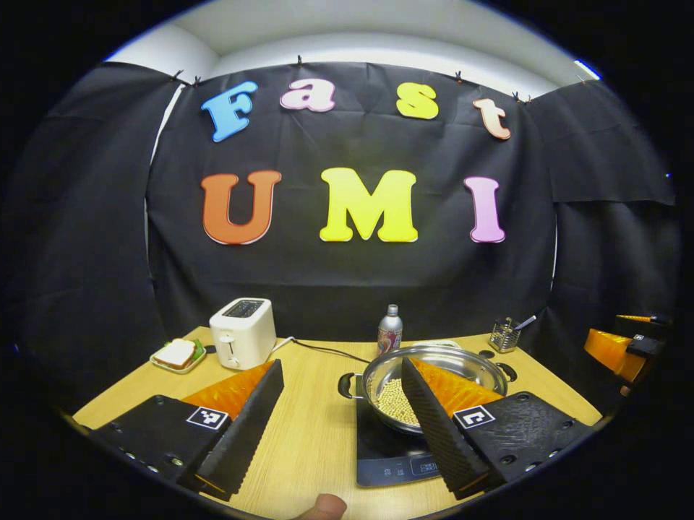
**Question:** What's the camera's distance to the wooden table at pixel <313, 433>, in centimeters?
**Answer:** Approximately 27.7 cm.

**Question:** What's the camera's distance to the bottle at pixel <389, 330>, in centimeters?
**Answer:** Approximately 50.2 cm.

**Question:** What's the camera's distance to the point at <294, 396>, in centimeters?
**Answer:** Approximately 38.4 cm.

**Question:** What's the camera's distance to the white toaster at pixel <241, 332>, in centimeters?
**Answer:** Approximately 44.1 cm.

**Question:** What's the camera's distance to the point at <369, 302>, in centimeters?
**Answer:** Approximately 78.5 cm.

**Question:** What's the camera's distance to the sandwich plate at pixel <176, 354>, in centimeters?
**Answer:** Approximately 41.6 cm.

